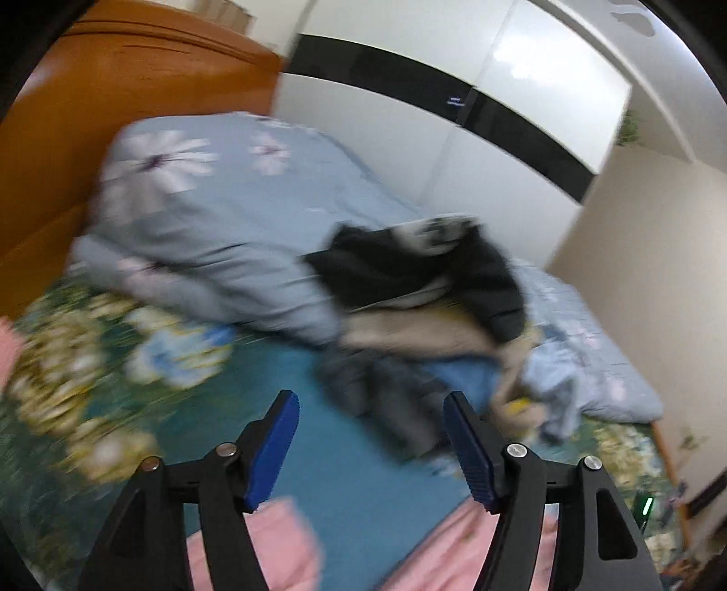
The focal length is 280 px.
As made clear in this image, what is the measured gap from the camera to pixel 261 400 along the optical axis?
355mm

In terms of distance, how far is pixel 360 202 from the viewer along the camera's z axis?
0.978m

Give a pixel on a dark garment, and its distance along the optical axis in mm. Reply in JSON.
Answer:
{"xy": [418, 272], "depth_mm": 412}

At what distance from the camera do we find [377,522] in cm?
27.8

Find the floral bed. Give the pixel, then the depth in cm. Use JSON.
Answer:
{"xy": [318, 459], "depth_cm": 32.1}

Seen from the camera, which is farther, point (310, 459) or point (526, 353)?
point (526, 353)

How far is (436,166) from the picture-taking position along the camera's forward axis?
141.5cm

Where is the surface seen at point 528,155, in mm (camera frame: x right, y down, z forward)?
(981, -1011, 1286)

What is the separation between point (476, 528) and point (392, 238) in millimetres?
438

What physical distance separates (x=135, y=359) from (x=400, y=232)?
456mm

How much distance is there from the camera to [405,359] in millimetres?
390

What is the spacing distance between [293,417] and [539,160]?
1917mm

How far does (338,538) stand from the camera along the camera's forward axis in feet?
0.810

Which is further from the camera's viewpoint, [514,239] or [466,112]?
[514,239]

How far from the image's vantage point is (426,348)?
382 millimetres

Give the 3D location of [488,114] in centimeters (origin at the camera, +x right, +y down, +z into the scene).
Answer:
(69.2, -118.4, 117.2)

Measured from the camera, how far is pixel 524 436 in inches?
15.45

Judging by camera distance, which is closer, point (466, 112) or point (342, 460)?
point (342, 460)

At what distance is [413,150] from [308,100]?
67.9 centimetres
